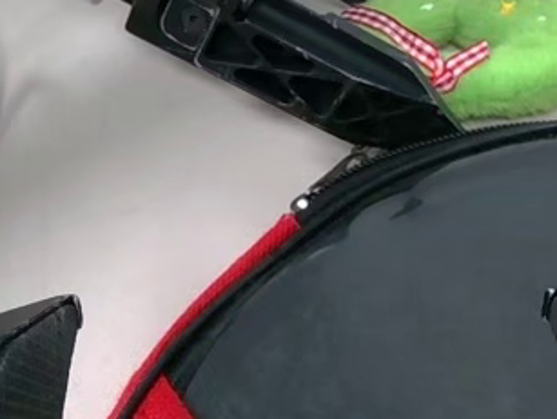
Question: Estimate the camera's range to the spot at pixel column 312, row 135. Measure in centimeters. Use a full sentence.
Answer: Relative to the camera, the spot at pixel column 312, row 135 sits at a depth of 23.9 centimeters.

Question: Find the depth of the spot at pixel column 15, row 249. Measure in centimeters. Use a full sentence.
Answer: The z-distance from the camera to the spot at pixel column 15, row 249 is 22.7 centimeters.

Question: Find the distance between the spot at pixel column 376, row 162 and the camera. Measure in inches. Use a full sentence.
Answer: The distance between the lens and the spot at pixel column 376, row 162 is 8.0 inches.

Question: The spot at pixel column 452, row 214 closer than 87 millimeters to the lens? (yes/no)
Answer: no

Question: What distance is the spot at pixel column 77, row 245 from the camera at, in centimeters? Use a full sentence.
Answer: The z-distance from the camera to the spot at pixel column 77, row 245 is 22.7 centimeters.

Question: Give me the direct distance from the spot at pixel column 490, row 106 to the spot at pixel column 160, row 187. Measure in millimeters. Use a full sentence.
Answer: Between the spot at pixel column 490, row 106 and the spot at pixel column 160, row 187, the distance is 109 millimeters.

